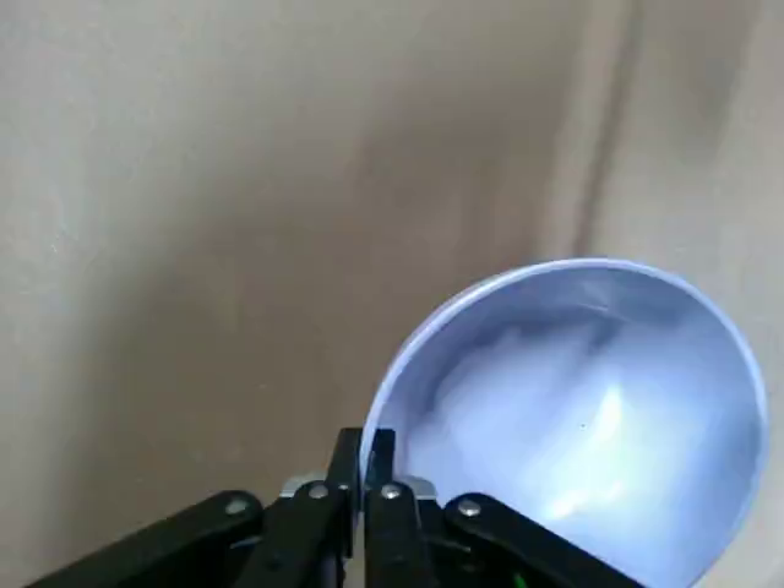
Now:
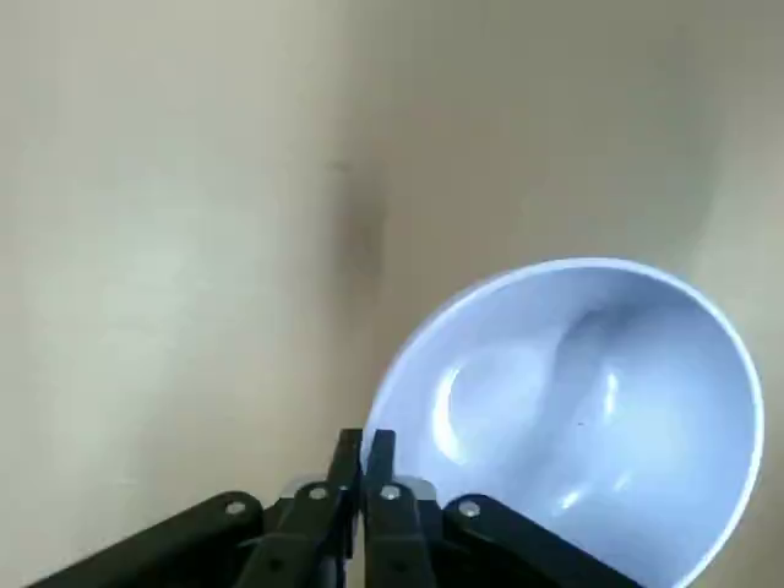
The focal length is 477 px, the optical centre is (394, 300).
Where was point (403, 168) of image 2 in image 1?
out of view
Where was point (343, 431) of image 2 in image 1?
on the gripper
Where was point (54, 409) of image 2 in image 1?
out of view
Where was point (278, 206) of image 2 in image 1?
out of view
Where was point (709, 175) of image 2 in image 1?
out of view
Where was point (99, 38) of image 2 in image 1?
out of view
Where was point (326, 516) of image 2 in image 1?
on the gripper
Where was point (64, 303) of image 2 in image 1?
out of view
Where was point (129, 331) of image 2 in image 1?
out of view
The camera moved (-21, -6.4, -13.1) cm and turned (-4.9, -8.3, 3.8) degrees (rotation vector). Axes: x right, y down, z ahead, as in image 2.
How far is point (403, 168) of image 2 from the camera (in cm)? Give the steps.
Match in image 1: out of view, so can't triangulate
Estimated depth ≈ 26.3 cm
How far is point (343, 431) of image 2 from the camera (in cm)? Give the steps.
Match in image 1: it moves with the camera, so can't triangulate
Estimated depth ≈ 14.7 cm
